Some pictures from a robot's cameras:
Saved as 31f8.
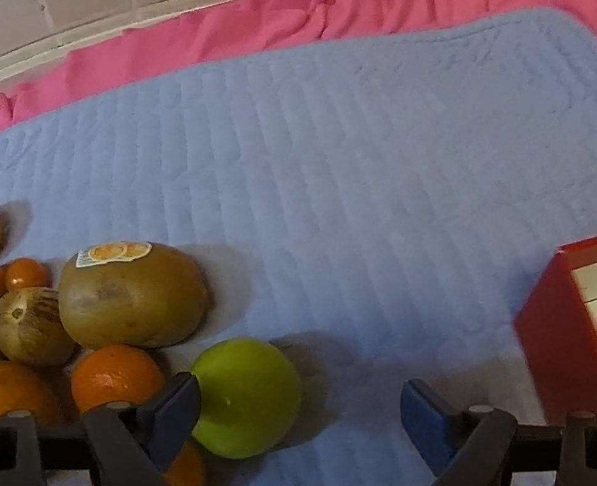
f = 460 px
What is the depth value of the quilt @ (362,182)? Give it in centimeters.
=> 25.7
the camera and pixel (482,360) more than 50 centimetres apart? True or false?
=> false
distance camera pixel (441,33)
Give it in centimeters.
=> 32.1
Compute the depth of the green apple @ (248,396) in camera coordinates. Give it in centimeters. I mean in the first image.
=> 16.3
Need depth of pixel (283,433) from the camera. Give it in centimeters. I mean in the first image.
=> 17.2
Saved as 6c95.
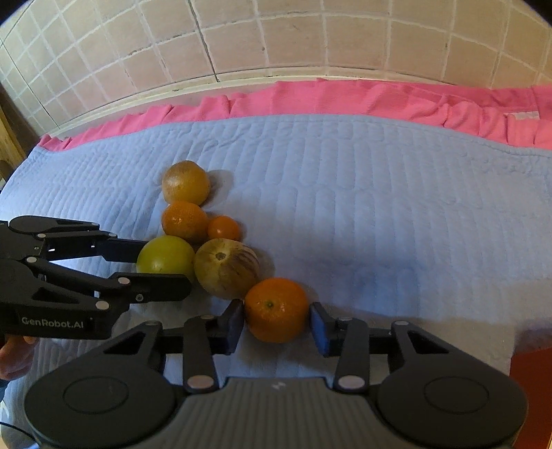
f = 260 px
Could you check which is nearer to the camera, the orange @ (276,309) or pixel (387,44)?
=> orange @ (276,309)
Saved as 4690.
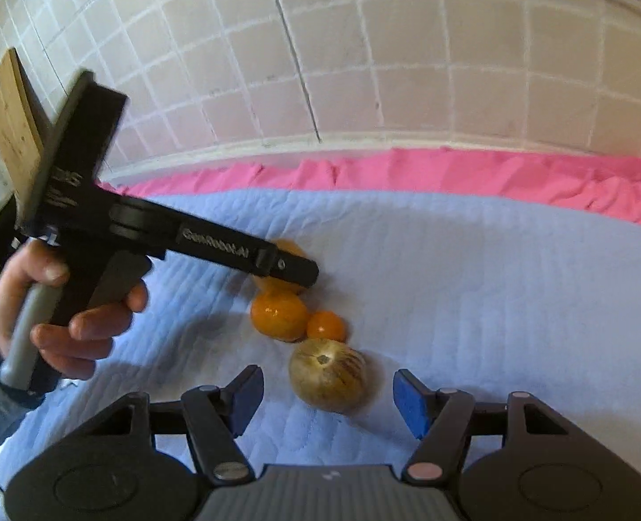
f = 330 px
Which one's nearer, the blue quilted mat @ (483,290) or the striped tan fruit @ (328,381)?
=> striped tan fruit
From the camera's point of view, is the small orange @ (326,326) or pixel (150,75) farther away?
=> pixel (150,75)
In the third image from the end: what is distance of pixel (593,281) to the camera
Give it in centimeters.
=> 18.0
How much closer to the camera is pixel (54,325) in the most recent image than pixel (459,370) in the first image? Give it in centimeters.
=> 5.3
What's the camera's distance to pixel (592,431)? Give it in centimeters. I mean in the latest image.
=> 12.9
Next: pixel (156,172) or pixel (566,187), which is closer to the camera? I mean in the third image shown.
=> pixel (566,187)
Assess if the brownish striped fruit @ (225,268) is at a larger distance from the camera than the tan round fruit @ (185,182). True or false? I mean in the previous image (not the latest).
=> false
